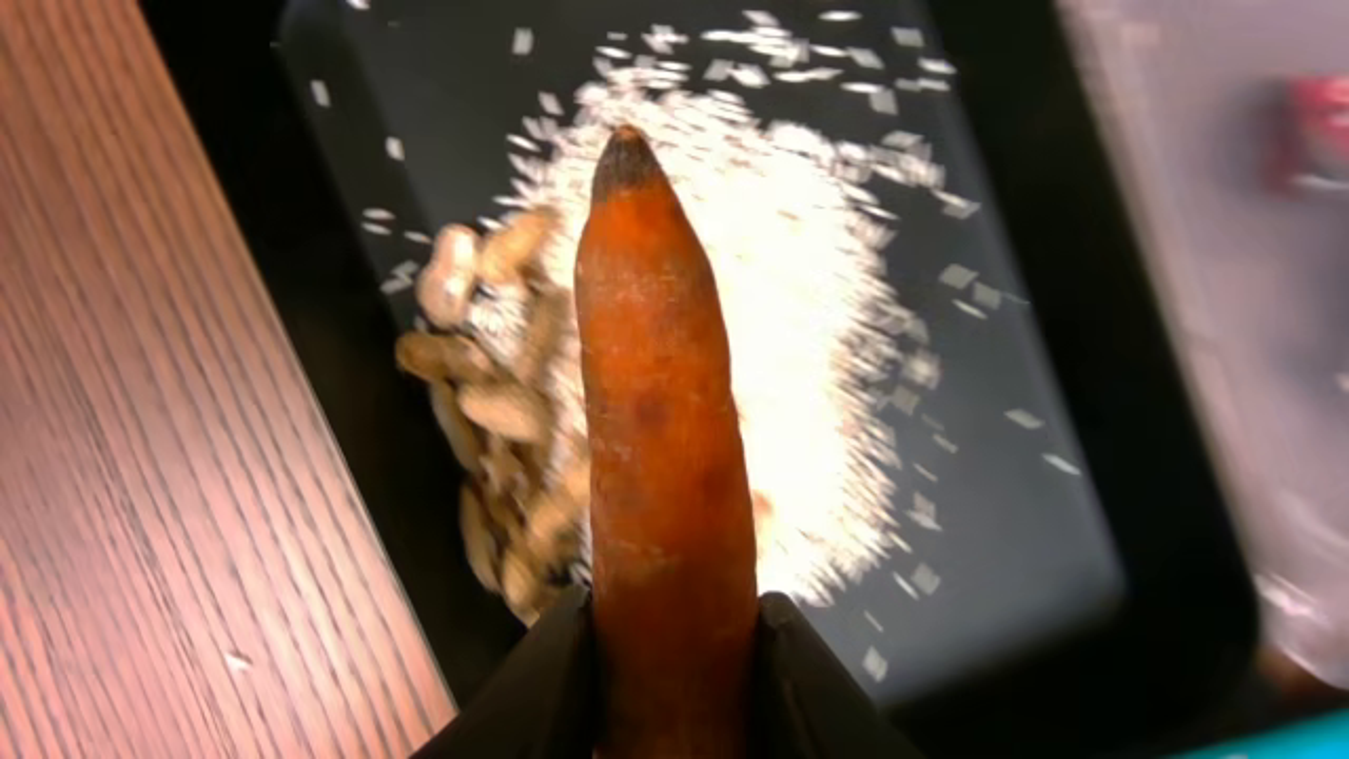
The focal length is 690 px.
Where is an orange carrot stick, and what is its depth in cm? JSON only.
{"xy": [671, 513], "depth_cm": 8.0}
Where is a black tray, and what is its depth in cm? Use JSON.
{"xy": [1088, 694], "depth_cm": 18.1}
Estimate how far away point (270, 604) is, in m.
0.196
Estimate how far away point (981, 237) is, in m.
0.190
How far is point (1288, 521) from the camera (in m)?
0.193
